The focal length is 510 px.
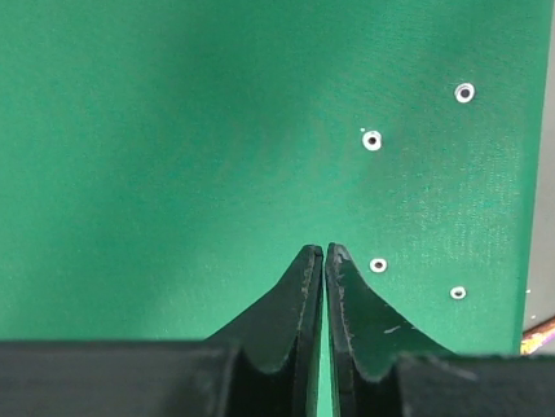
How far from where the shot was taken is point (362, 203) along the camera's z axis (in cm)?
18.7

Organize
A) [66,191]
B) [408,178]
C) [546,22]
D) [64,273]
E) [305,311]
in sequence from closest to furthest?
[305,311] < [546,22] < [408,178] < [66,191] < [64,273]

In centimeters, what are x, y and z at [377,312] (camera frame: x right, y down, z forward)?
(1.8, 1.9, 9.3)

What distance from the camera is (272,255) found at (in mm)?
205

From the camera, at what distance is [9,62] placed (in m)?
0.18

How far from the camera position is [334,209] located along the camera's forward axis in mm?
190

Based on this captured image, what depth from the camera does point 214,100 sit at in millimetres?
176

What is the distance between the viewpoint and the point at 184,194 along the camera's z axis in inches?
7.73

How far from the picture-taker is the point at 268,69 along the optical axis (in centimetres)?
16.8

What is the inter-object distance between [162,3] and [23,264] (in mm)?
130

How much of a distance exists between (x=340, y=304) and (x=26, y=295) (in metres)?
0.18

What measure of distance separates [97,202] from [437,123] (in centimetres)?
13.2

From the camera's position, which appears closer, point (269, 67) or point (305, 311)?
point (305, 311)

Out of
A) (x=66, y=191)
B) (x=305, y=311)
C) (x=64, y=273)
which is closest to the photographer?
(x=305, y=311)

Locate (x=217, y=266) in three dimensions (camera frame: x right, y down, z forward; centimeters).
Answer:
(-2.4, 2.3, 21.1)

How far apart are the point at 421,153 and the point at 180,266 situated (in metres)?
0.11

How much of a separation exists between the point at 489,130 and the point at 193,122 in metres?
0.10

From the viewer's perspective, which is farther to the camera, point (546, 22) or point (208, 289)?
point (208, 289)

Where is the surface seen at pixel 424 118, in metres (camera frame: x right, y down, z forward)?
(0.050, -0.031, 0.168)

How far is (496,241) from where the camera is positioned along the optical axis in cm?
18.7

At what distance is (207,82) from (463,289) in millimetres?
127

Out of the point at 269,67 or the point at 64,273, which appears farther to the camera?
the point at 64,273

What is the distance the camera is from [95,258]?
218 millimetres
